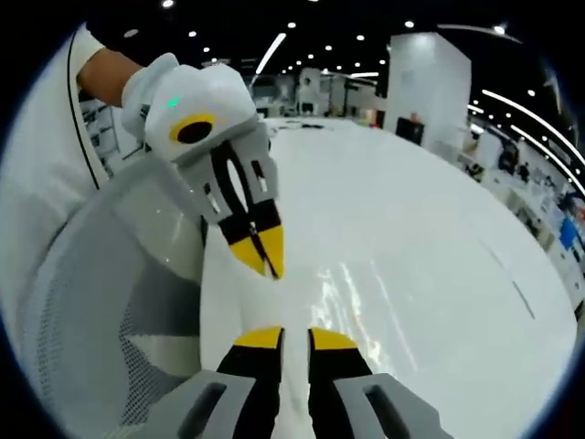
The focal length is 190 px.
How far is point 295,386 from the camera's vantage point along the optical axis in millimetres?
138

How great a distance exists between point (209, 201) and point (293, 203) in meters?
0.232

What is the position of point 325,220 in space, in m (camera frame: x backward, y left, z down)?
(-0.332, -0.057, -0.019)

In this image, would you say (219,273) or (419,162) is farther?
(419,162)

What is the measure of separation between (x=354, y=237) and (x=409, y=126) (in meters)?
2.371

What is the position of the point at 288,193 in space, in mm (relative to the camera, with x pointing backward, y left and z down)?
(-402, 10, -81)

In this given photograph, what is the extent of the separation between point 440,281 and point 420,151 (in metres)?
1.051

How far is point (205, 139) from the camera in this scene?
107mm

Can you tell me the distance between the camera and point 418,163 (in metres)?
0.697

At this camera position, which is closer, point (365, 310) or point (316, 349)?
point (316, 349)

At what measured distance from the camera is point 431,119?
158.6 cm

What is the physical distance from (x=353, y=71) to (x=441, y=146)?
329.0 cm

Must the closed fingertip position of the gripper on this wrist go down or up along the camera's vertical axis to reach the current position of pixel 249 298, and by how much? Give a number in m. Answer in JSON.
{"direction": "down", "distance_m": 0.022}

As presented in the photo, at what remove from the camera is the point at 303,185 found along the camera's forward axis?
0.432 m

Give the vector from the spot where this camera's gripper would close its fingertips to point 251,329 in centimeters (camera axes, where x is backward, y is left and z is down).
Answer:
(-5.6, 5.5, 4.8)

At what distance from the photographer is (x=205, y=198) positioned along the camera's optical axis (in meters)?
0.151

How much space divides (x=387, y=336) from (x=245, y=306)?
0.165m

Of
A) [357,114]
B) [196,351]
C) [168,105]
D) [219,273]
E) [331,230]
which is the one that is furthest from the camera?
[357,114]

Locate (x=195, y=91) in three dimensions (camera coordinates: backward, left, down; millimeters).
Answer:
(-72, 51, -73)

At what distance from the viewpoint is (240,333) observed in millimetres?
178

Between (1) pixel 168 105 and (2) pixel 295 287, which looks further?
(2) pixel 295 287

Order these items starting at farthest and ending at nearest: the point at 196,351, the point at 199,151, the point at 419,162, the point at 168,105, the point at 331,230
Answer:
the point at 419,162 > the point at 331,230 > the point at 196,351 > the point at 199,151 > the point at 168,105

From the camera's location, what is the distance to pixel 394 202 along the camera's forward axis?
0.396 m

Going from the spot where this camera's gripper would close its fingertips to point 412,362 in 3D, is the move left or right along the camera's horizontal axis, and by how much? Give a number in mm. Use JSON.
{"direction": "right", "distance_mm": 120}

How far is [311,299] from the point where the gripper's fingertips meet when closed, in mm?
91

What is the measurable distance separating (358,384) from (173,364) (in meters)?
0.190

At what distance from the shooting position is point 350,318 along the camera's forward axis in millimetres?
195
